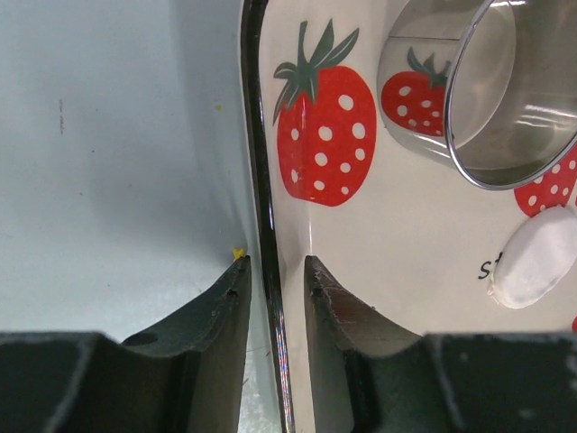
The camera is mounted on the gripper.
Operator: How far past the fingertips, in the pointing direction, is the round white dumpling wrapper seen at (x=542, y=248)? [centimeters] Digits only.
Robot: 4
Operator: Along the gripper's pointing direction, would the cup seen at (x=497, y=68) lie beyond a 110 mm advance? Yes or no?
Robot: no
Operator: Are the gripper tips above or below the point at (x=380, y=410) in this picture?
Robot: above
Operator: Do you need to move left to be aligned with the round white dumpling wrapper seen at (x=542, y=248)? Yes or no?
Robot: no
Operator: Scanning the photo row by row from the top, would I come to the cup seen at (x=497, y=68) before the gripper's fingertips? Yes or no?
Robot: yes
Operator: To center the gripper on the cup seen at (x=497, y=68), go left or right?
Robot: right
